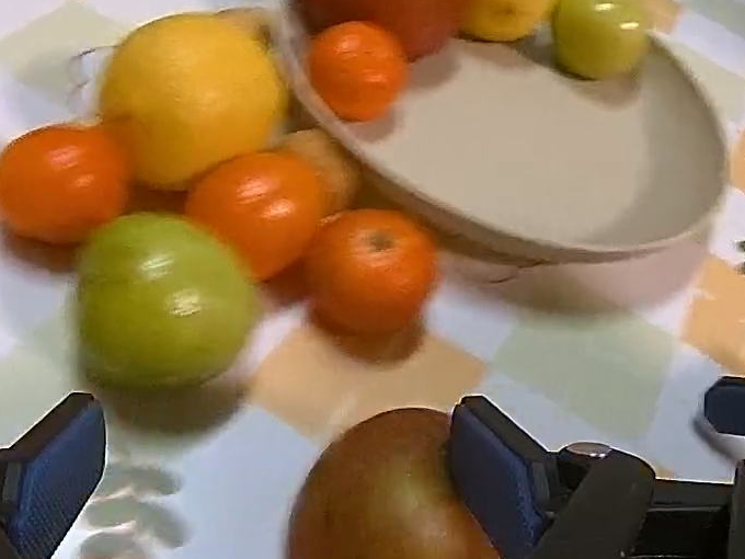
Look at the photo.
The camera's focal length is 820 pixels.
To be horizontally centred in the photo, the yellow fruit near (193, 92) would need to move right.
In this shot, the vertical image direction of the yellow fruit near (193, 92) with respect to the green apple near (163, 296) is up.
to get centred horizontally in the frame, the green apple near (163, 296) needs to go right.
